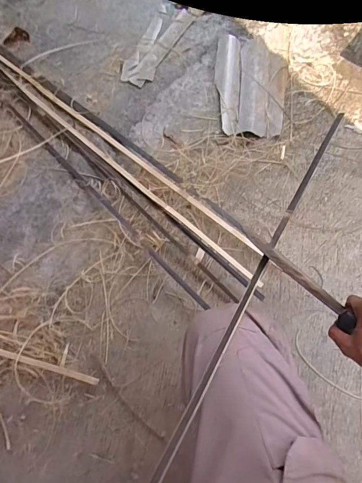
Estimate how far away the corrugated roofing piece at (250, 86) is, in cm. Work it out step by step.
Edges: (259, 36), (260, 137)
Physical size: about 26.5 cm
Size in pixels = sqrt((260 - 259)^2 + (137 - 36)^2) = 101 px
Focal length: about 380 px
Depth = focal length * physical size / size in pixels = 380 * 26.5 / 101 = 99.7 cm
